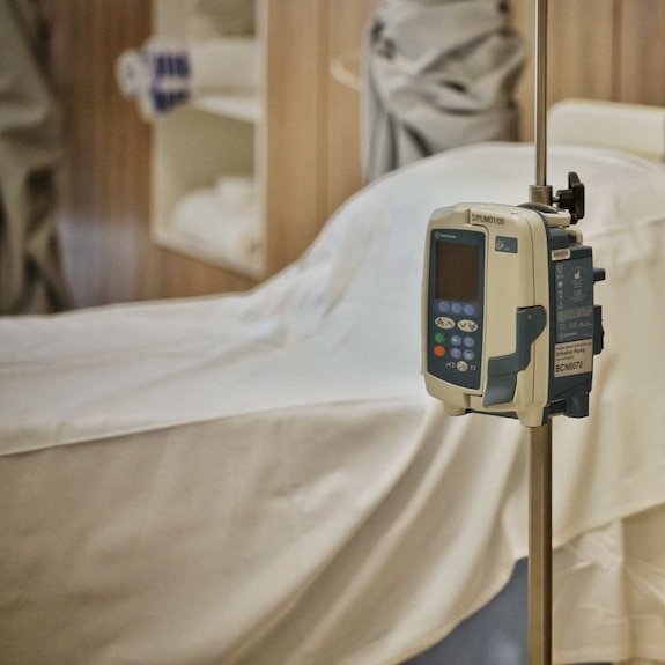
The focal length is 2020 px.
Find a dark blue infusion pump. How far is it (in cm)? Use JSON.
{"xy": [510, 312], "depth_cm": 183.9}
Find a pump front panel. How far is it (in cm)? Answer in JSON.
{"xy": [456, 307], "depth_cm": 187.9}
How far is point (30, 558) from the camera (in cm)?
209.1
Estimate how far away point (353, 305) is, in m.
2.596
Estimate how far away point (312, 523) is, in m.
2.195
